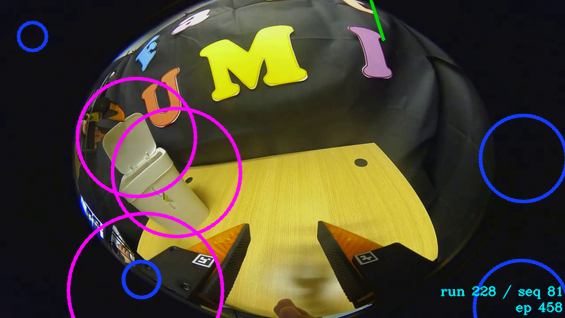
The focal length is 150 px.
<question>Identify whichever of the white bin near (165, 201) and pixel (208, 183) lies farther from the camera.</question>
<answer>Farther: pixel (208, 183)</answer>
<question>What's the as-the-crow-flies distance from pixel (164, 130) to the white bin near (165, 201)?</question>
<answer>Best guess: 49.1 cm.</answer>
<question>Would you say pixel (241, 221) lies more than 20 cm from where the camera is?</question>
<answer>yes</answer>
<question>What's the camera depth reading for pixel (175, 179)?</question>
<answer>It's about 31.8 cm away.</answer>
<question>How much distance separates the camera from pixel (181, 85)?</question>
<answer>Maybe 40.2 cm.</answer>
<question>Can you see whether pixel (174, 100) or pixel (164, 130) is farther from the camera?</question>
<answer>Pixel (164, 130) is the more distant one.</answer>
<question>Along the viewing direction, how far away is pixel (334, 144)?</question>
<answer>I'd estimate 61.3 cm.</answer>
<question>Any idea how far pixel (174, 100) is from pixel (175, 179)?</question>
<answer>They're about 44.6 cm apart.</answer>
